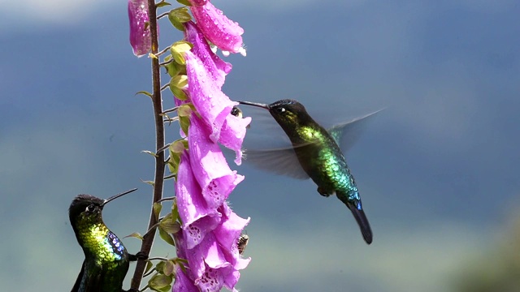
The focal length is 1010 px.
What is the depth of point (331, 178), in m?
0.626
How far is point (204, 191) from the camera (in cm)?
46.5
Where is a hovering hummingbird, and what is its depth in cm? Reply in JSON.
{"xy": [312, 156], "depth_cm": 62.3}
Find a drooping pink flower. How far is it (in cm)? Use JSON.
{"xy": [206, 54], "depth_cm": 48.7}
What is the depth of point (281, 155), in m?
0.616
